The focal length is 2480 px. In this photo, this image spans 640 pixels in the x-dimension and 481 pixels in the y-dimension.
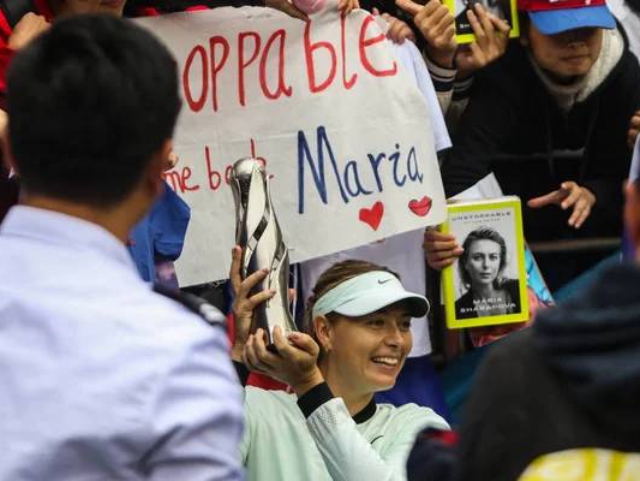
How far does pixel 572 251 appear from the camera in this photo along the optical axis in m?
8.36

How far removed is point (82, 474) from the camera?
284 centimetres

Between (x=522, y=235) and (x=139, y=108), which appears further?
(x=522, y=235)

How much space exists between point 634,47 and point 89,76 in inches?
225

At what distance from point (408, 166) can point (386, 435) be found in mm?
1499

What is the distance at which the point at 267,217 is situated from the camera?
546cm

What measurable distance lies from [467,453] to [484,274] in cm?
447

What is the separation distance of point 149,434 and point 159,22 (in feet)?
14.0

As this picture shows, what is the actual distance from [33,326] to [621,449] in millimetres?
706

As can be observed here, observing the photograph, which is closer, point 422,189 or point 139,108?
point 139,108

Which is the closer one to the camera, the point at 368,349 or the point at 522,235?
the point at 368,349

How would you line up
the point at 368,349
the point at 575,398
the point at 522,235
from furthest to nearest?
the point at 522,235 → the point at 368,349 → the point at 575,398

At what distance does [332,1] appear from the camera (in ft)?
23.5

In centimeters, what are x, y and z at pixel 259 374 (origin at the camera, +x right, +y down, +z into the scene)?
(-16, 35, 646)

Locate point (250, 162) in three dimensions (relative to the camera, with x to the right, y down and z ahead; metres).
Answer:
(-0.16, -0.18, 5.60)

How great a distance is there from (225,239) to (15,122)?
393cm

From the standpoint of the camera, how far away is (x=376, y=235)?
7188mm

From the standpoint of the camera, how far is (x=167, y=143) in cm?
319

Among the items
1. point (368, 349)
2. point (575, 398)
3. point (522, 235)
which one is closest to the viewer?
point (575, 398)

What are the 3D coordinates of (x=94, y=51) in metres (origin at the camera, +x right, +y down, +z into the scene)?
(-0.28, -0.23, 3.06)

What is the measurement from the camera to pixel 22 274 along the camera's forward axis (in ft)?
9.81

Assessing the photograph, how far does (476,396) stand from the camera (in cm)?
290

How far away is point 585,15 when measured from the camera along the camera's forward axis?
7.87m
